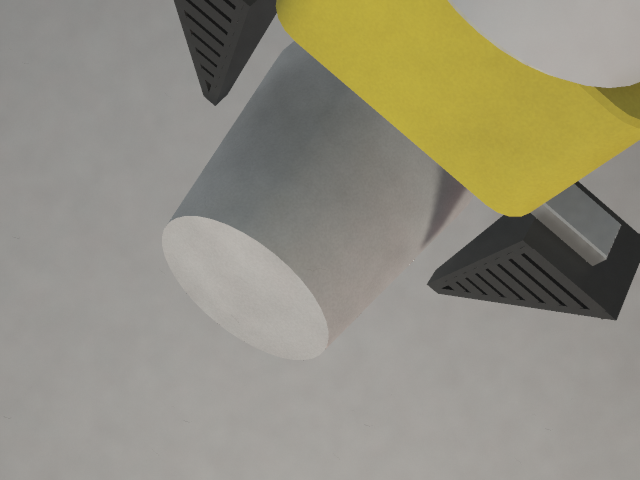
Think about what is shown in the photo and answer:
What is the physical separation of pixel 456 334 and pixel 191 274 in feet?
2.785

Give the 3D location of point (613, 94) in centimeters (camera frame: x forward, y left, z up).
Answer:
(14.1, -5.7, 2.8)

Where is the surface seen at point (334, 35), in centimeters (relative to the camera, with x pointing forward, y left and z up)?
(16.3, -0.3, 4.6)

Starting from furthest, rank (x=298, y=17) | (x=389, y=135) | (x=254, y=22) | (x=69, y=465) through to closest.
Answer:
1. (x=69, y=465)
2. (x=389, y=135)
3. (x=254, y=22)
4. (x=298, y=17)

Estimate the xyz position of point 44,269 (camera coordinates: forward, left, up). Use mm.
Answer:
(1051, 398, -43)

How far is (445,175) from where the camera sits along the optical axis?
0.779 feet

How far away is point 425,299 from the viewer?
1.047 m

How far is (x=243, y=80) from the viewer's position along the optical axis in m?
1.069

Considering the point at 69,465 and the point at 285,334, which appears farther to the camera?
the point at 69,465

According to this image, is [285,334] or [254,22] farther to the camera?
[285,334]

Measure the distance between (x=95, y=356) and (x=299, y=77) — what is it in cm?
89.4

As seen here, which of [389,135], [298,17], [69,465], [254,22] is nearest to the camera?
[298,17]

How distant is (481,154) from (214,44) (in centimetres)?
8.5

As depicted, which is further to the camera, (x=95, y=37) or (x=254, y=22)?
(x=95, y=37)

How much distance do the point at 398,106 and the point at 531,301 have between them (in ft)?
0.242

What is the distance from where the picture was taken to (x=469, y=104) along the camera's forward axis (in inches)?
6.16

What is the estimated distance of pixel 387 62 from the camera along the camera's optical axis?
0.526ft

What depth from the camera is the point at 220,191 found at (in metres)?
0.214

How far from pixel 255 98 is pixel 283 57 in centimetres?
2.1

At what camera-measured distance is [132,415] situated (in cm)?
103.7

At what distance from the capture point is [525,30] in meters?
0.124

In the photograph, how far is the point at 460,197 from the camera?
25.1cm

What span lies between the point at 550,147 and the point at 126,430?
0.985m
